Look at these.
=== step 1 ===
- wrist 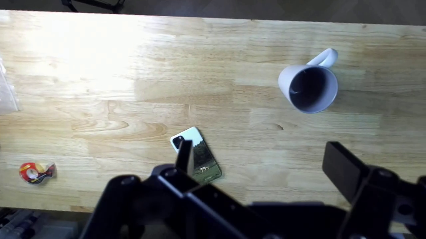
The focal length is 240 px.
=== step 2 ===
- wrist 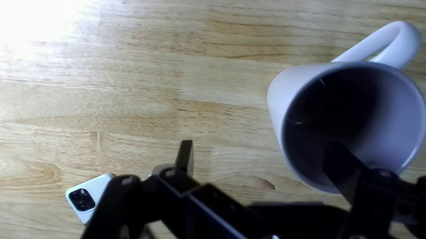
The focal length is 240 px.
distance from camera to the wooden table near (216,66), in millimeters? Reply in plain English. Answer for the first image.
Measured from the camera, the wooden table near (216,66) is 542 millimeters away.
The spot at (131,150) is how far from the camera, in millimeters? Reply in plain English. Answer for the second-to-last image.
The estimated depth of the spot at (131,150) from the camera is 616 millimeters.
